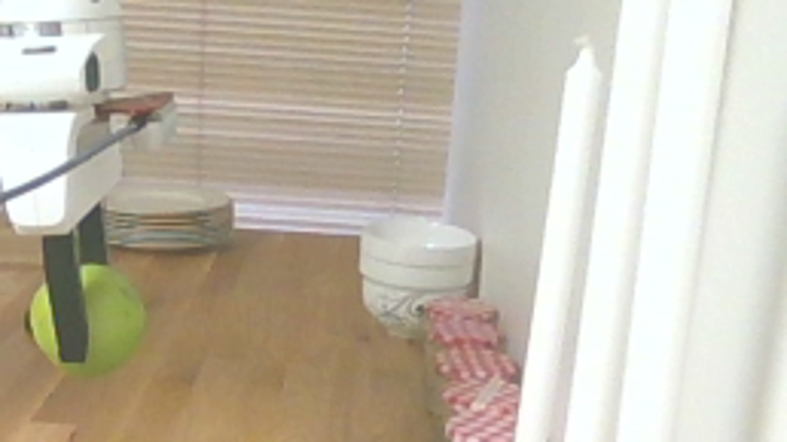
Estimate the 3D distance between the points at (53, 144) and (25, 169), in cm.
2.2
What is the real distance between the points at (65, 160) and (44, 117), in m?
0.029
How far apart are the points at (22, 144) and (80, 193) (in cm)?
6.2
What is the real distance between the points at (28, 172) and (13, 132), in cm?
2.5
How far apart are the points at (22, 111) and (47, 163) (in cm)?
3.6
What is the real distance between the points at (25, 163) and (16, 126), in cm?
2.2
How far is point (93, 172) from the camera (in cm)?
79.6
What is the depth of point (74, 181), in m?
0.744
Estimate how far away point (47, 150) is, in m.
0.707
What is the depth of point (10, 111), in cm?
71.4
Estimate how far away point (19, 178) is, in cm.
71.1
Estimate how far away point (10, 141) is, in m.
0.708
